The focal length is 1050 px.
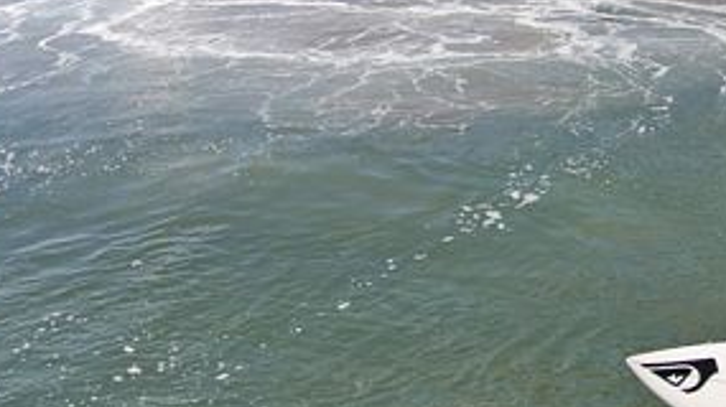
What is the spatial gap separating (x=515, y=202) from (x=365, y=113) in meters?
6.04

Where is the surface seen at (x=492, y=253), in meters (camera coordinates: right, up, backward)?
(1.41, -0.54, -11.29)

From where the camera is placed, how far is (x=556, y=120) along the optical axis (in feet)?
57.0

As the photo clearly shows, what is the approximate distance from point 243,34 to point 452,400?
2233 cm

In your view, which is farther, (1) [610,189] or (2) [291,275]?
(1) [610,189]

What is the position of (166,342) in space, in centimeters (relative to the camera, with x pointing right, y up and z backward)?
(-168, -123, -964)

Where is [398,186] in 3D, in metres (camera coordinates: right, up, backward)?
(0.50, 0.22, -14.06)

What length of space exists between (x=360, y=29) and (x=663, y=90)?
450 inches

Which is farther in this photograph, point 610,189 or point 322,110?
point 322,110

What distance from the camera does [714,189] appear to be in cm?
1340

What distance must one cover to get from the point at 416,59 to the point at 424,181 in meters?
10.2

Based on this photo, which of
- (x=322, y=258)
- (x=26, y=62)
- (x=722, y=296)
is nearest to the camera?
(x=722, y=296)

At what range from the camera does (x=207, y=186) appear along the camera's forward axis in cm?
1459

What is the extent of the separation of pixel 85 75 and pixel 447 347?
17719 millimetres

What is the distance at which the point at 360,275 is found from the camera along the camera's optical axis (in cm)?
1094

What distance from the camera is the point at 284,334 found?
9.61 m

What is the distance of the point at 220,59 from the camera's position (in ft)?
82.2

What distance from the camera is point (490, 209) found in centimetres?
1282

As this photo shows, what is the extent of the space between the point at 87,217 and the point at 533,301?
20.9ft

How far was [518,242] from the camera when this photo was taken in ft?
37.9

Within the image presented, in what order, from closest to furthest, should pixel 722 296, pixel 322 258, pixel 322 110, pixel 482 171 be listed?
pixel 722 296 → pixel 322 258 → pixel 482 171 → pixel 322 110

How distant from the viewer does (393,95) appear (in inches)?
791

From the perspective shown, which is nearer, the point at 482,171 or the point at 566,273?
the point at 566,273
